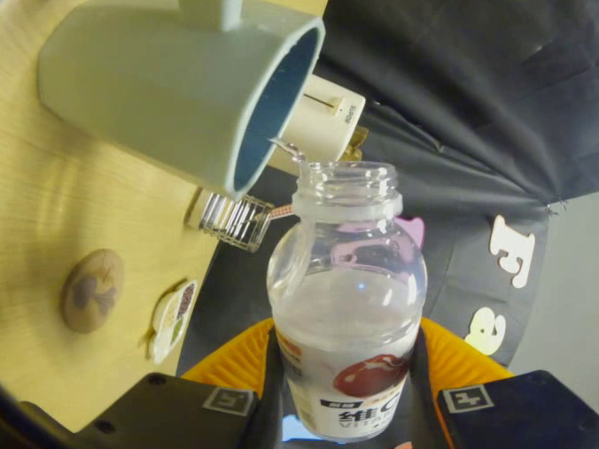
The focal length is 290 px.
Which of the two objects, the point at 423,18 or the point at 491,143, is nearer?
the point at 423,18

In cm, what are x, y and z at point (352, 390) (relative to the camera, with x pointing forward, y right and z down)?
(9.6, 1.7, 7.6)

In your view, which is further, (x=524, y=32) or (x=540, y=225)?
(x=540, y=225)

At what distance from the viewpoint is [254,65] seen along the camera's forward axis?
0.061 m

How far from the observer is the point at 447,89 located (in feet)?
2.901

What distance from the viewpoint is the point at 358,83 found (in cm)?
105.2

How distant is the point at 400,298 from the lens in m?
0.091

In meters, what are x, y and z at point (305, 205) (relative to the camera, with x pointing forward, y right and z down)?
(0.095, 0.002, -0.007)

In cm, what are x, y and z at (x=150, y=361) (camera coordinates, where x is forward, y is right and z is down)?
(36.8, -24.9, 25.0)

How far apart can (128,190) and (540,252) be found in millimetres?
1666

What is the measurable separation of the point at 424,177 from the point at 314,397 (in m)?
1.116

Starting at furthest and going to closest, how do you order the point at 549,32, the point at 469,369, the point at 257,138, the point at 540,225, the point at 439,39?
the point at 540,225 → the point at 439,39 → the point at 549,32 → the point at 257,138 → the point at 469,369

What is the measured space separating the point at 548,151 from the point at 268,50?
1.410 meters

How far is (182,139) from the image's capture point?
0.072 m

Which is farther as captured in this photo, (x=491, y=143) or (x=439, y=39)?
(x=491, y=143)

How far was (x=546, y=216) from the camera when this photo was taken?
1.205 m

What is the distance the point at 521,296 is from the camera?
3.359 ft

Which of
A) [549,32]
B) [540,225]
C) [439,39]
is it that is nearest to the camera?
[549,32]

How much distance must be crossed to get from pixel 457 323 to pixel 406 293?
3.497 ft

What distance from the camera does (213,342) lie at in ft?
2.518

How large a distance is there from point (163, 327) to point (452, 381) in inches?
15.12

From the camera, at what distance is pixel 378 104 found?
1.132 m

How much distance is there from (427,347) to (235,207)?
339 millimetres
